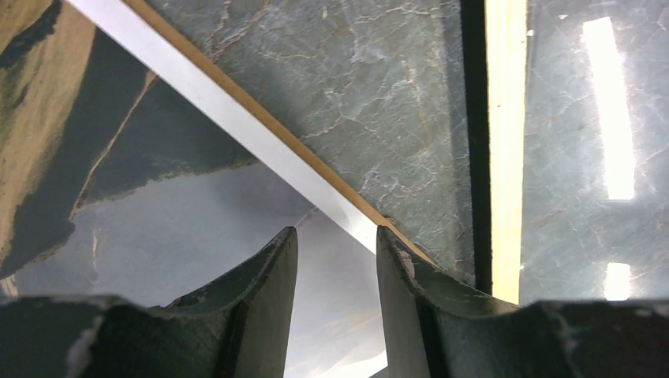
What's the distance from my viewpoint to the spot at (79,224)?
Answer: It's roughly 0.152 m from the lens.
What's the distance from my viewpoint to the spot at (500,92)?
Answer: It's roughly 0.112 m from the lens.
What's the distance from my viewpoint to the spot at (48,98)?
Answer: It's roughly 0.126 m from the lens.
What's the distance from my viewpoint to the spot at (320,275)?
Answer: It's roughly 0.182 m from the lens.
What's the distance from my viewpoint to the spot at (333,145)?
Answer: It's roughly 0.153 m from the lens.
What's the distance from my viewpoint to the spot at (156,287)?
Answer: It's roughly 0.174 m from the lens.
